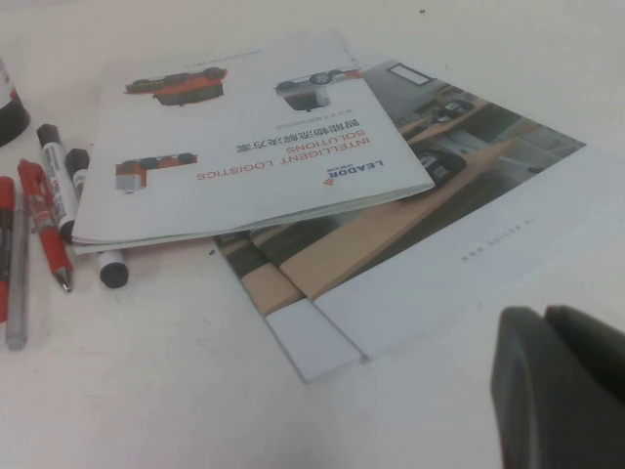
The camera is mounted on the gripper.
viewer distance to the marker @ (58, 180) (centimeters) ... 41
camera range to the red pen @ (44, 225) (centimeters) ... 38
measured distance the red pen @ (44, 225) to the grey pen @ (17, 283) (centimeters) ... 5
